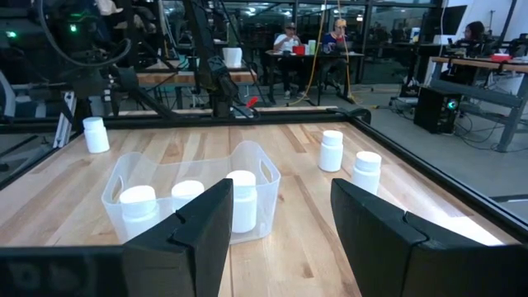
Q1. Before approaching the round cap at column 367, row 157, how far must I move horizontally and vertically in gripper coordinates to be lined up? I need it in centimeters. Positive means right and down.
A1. [+14.6, +9.7]

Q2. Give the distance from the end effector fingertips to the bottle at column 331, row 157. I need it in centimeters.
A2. 40.7

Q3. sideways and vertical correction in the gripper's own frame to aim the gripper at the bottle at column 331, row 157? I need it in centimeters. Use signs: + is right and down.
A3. [+11.8, +13.6]

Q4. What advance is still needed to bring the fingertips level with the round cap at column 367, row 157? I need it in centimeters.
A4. 27.2

